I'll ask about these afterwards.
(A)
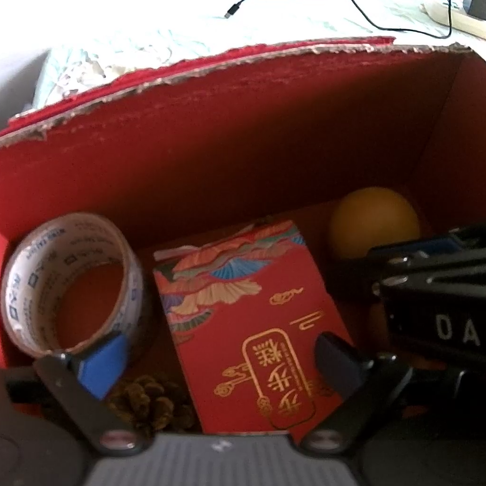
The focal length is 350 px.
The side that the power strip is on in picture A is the right.
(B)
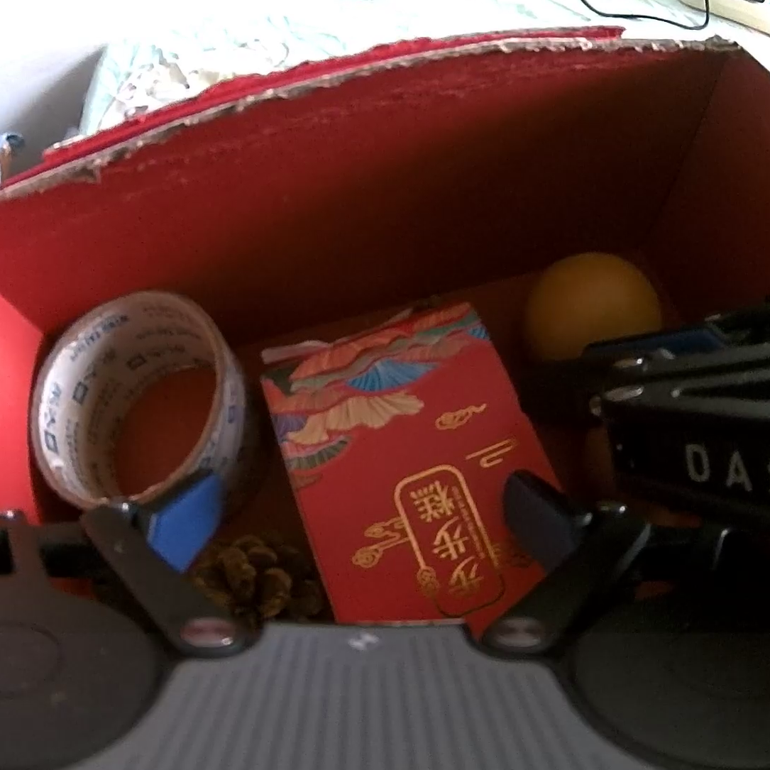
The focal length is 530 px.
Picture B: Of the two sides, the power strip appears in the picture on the right.
